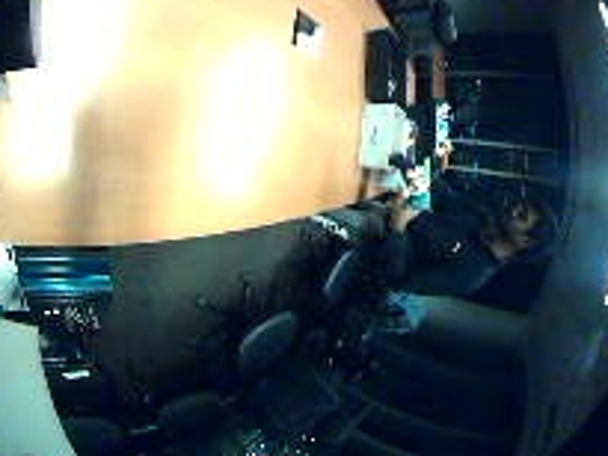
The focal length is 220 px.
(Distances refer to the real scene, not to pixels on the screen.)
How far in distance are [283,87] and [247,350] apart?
1391mm

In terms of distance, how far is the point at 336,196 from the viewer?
3.436ft

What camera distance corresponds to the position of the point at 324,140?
2.762ft

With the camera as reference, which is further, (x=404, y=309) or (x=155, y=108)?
(x=404, y=309)

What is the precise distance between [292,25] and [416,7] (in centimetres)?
111.0

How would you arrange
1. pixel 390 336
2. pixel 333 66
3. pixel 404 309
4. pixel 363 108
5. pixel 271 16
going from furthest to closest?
pixel 390 336 → pixel 404 309 → pixel 363 108 → pixel 333 66 → pixel 271 16

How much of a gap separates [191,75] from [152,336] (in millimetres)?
1657

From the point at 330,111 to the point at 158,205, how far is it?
0.725 metres

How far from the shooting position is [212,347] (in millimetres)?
1770

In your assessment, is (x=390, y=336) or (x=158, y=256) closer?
(x=158, y=256)

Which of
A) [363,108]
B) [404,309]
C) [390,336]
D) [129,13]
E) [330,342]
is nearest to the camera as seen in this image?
[129,13]

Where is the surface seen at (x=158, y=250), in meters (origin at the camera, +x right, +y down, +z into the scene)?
(-0.839, 0.175, 1.164)

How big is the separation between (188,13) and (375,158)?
0.998m

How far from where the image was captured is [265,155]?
63.0 centimetres

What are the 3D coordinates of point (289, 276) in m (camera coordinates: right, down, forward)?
(-0.142, 0.502, 2.307)

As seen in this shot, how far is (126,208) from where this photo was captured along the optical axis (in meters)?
0.379

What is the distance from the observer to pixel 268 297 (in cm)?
214.4

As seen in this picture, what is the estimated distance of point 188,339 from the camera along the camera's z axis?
5.099ft

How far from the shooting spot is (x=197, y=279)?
4.761 ft

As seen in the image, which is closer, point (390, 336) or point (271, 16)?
point (271, 16)

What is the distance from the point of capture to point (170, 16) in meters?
0.272

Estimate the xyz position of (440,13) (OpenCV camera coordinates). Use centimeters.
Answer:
(141.7, -183.6, 125.9)

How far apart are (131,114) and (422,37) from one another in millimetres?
3518
